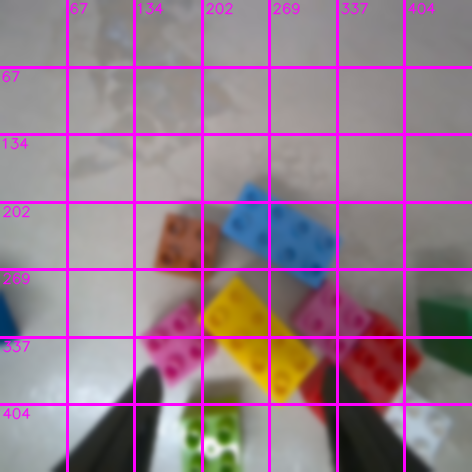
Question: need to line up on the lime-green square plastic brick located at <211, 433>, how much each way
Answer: left: 1.7 centimeters / down: 6.6 centimeters

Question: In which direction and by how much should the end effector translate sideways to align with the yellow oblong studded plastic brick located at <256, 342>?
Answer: right: 0.8 centimeters

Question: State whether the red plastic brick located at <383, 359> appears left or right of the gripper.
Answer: right

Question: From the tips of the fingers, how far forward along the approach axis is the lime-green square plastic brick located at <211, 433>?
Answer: ~2.1 centimeters

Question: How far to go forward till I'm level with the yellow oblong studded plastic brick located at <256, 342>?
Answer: ~4.6 centimeters

